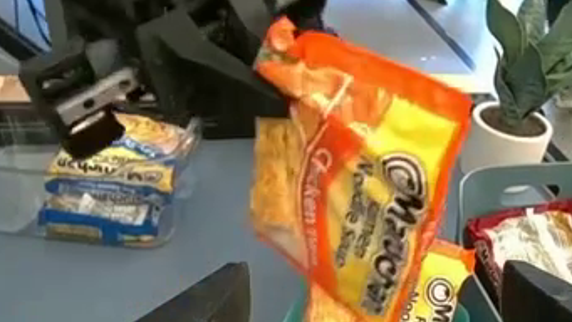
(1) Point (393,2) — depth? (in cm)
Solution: 389.4
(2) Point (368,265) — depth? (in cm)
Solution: 25.3
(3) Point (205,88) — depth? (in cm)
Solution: 28.8
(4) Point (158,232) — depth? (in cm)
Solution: 52.3
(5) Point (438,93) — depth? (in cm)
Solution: 20.7
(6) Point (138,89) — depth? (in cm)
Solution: 29.5
